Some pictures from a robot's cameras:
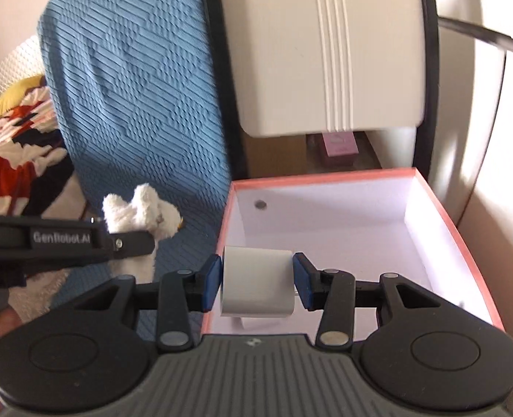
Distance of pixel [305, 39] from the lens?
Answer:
31.6cm
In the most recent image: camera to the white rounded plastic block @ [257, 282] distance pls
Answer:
12.2cm
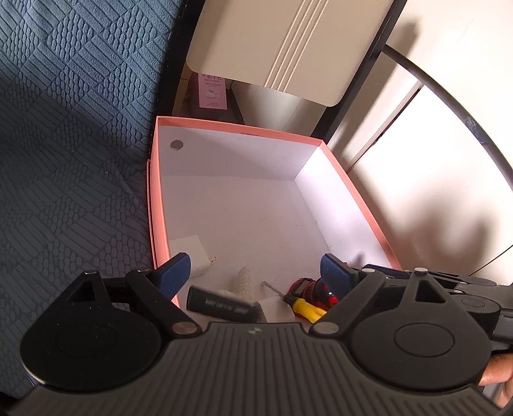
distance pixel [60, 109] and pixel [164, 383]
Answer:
39.5cm
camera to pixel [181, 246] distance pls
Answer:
28.8cm
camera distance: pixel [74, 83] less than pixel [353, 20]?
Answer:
yes
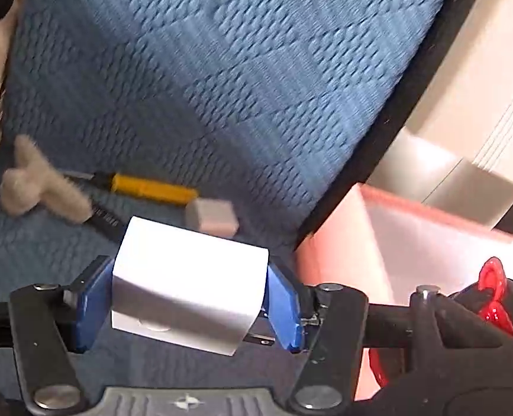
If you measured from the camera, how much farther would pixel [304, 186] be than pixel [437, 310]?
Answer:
37.6cm
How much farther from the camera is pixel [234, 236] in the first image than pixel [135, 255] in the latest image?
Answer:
26.4cm
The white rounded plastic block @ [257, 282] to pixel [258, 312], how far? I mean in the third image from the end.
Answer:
1.4cm
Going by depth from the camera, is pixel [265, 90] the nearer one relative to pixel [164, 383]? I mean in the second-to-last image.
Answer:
no
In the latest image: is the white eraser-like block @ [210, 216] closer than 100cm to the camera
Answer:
yes
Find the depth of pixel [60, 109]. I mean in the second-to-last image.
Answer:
25.4cm
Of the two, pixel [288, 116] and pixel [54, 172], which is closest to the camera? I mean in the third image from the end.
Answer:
pixel [288, 116]
